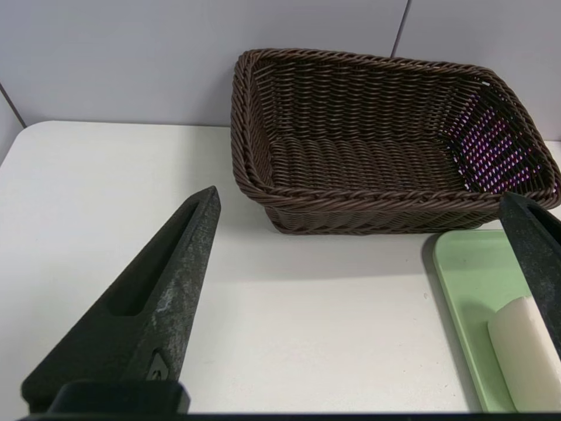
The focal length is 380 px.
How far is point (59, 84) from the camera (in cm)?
38.8
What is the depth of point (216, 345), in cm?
30.3
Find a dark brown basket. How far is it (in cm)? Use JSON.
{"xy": [385, 145], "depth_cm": 46.6}
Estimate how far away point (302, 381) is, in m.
0.30
